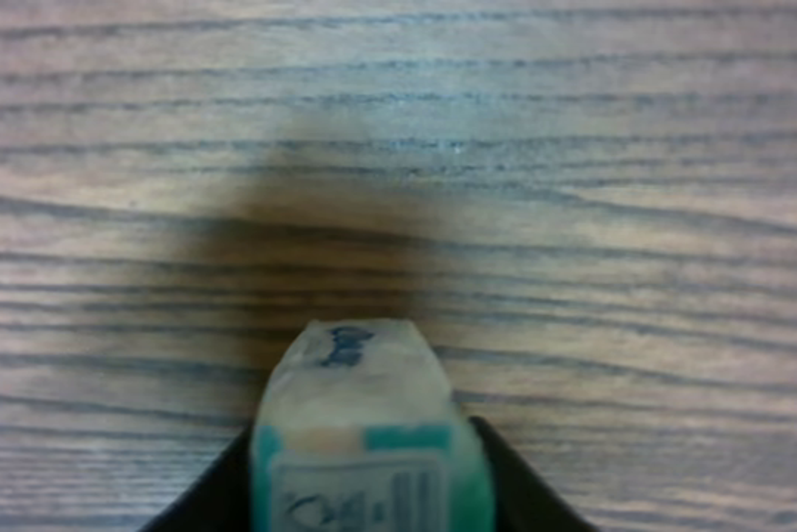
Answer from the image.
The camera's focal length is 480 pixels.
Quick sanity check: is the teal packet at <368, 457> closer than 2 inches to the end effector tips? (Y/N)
Y
